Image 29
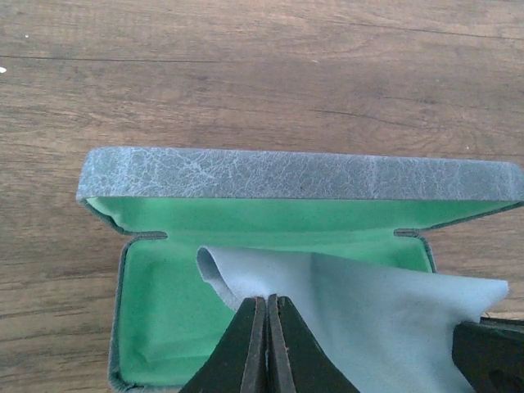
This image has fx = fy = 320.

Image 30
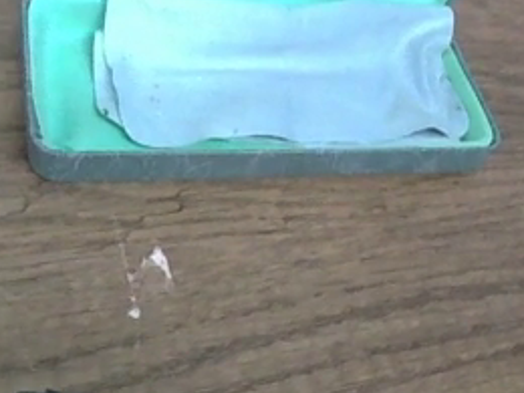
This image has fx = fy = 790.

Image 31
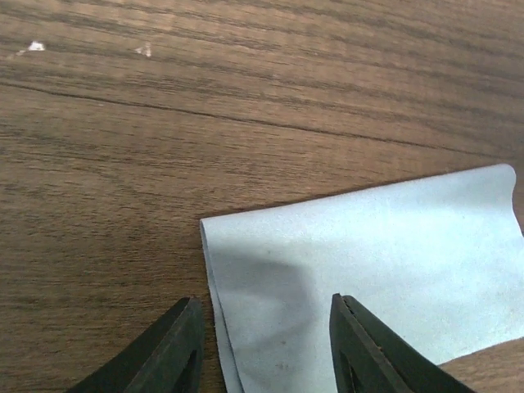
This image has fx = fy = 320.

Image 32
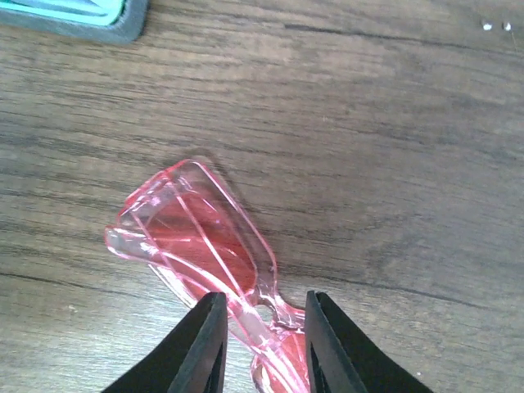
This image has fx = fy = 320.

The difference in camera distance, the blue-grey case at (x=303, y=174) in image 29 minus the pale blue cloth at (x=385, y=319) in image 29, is -2.1 cm.
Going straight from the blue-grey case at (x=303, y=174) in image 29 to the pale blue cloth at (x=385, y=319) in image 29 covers 6.8 cm.
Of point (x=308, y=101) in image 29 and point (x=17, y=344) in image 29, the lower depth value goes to point (x=17, y=344) in image 29.
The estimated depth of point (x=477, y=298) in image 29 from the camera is 11.1 cm.
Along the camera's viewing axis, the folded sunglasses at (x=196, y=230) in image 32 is 13.8 cm out.
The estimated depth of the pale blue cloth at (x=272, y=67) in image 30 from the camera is 28.1 cm.
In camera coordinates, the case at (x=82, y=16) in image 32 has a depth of 11.8 cm.
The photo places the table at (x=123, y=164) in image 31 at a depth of 10.4 cm.
